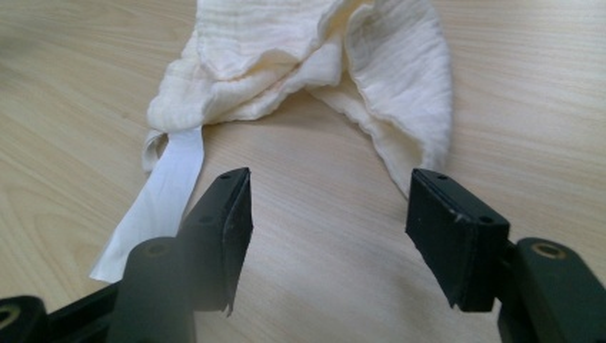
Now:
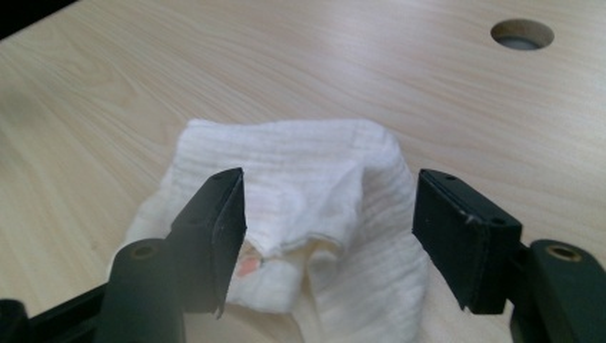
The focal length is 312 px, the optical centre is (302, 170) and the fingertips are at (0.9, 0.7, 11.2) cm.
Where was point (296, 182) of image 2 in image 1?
[316, 17]
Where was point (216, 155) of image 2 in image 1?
[237, 4]
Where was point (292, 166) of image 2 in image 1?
[308, 6]
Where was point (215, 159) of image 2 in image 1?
[236, 7]
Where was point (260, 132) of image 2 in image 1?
out of view
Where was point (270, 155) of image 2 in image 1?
[287, 2]
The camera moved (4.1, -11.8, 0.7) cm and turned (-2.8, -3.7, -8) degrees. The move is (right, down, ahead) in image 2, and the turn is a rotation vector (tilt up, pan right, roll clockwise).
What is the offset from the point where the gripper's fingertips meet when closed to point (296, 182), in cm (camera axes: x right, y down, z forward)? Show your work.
Match in image 1: (316, 17)
Lens distortion: small
Corrected for the turn = (316, 17) rotated by (2.8, 3.7, 8) degrees = (360, 1)
Parallax in y = 1 − 182 = -181 px
Pixels from centre = 1 − 170 = -169 px
Depth = (focal length × move down − pixels from centre × move ahead) / parallax = (312 × (-11.8) − (-169) × 0.7) / (-181) = (-3681.6 − (-118.3)) / (-181) = -3563.3 / (-181) = 19.7 cm
Right of the camera = (x − centre x) × depth / focal length = (296 − 302) × 19.7 / 312 = -0.4 cm
Down from the camera = (y − centre y) × depth / focal length = (182 − 170) × 19.7 / 312 = 0.8 cm
Offset = (right, down, depth) − fingertips = (-0.4, 0.8, 19.7) − (0.9, 0.7, 11.2) = (-1.3, 0.1, 8.5) cm
Between the fingers? no
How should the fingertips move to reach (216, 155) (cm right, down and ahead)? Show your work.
Match in image 1: (237, 4)
Lens distortion: small
Corrected for the turn = (237, 4) rotated by (2.8, 3.7, 8) degrees = (281, -21)
Parallax in y = -21 − 155 = -176 px
Pixels from centre = -21 − 170 = -191 px
Depth = (focal length × move down − pixels from centre × move ahead) / parallax = (312 × (-11.8) − (-191) × 0.7) / (-176) = (-3681.6 − (-133.7)) / (-176) = -3547.9 / (-176) = 20.2 cm
Right of the camera = (x − centre x) × depth / focal length = (216 − 302) × 20.2 / 312 = -5.6 cm
Down from the camera = (y − centre y) × depth / focal length = (155 − 170) × 20.2 / 312 = -1.0 cm
Offset = (right, down, depth) − fingertips = (-5.6, -1.0, 20.2) − (0.9, 0.7, 11.2) = (-6.5, -1.7, 9.0) cm
Between the fingers? no
